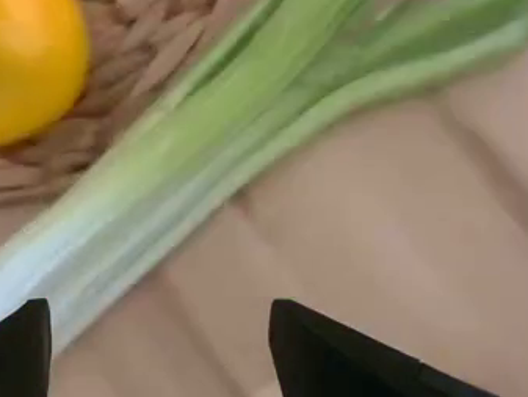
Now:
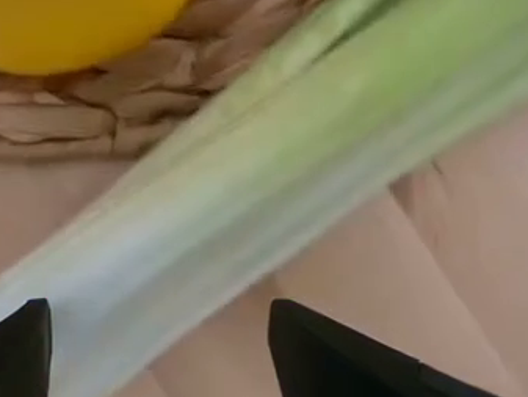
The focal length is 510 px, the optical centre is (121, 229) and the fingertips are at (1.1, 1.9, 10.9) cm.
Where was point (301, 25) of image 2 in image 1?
[152, 106]
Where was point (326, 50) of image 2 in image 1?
[161, 121]
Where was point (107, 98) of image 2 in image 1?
[40, 159]
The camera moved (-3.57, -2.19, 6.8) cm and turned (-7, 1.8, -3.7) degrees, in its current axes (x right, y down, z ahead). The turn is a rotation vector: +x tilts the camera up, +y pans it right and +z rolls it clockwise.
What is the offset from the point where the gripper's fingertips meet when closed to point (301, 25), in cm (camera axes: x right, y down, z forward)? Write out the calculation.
Same point in image 1: (152, 106)
Lens distortion: small
With the camera's turn undone = (152, 106) rotated by (7, -1.8, 3.7) degrees = (147, 40)
Disparity in x = 147 - 301 = -154 px
Pixels from centre = 147 - 121 = 26 px
Depth = (focal length * move right - pixels from centre * move ahead) / disparity = (510 * (-3.57) - 26 * 6.8) / (-154) = (-1820.7 - 176.8) / (-154) = -1997.5 / (-154) = 13.0 cm
Right of the camera = (x - centre x) * depth / focal length = (301 - 121) * 13.0 / 510 = 4.6 cm
Down from the camera = (y - centre y) * depth / focal length = (25 - 229) * 13.0 / 510 = -5.2 cm
Offset = (right, down, depth) - fingertips = (4.6, -5.2, 13.0) - (1.1, 1.9, 10.9) = (3.5, -7.1, 2.1) cm
Would the fingertips close on that exact spot? no
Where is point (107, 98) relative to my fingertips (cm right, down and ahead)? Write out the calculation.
Same point in image 1: (40, 159)
Lens distortion: small
With the camera's turn undone = (40, 159) rotated by (7, -1.8, 3.7) degrees = (28, 88)
Disparity in x = 28 - 107 = -79 px
Pixels from centre = 28 - 121 = -93 px
Depth = (focal length * move right - pixels from centre * move ahead) / disparity = (510 * (-3.57) - (-93) * 6.8) / (-79) = (-1820.7 - (-632.4)) / (-79) = -1188.3 / (-79) = 15.0 cm
Right of the camera = (x - centre x) * depth / focal length = (107 - 121) * 15.0 / 510 = -0.4 cm
Down from the camera = (y - centre y) * depth / focal length = (98 - 229) * 15.0 / 510 = -3.9 cm
Offset = (right, down, depth) - fingertips = (-0.4, -3.9, 15.0) - (1.1, 1.9, 10.9) = (-1.5, -5.8, 4.1) cm
Would the fingertips close on that exact spot? no
